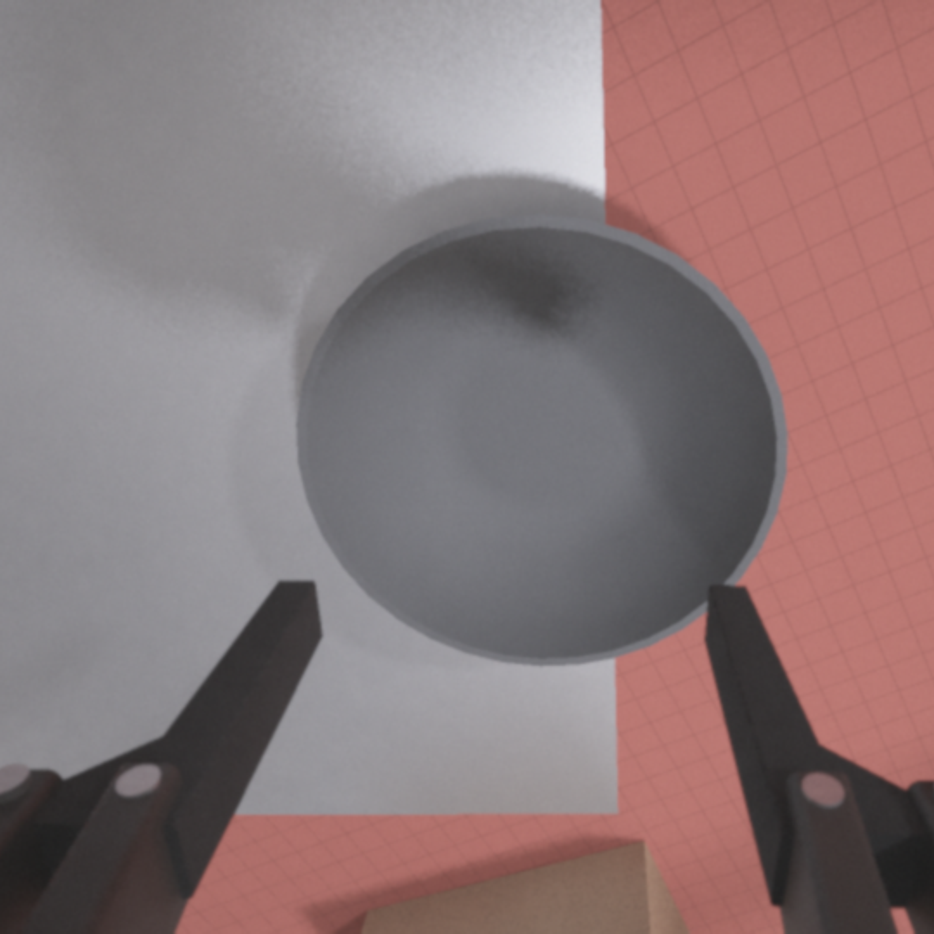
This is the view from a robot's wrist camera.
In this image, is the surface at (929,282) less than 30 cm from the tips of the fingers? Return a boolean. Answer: true
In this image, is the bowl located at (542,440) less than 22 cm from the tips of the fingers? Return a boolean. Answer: true
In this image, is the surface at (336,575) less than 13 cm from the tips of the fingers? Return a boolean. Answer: false
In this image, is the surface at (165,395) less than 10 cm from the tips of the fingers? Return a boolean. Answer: false
